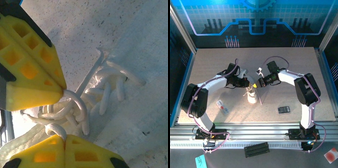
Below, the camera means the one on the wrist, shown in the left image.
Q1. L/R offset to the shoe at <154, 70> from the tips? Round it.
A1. 7cm right.

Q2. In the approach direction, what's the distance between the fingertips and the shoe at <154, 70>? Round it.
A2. About 4cm.

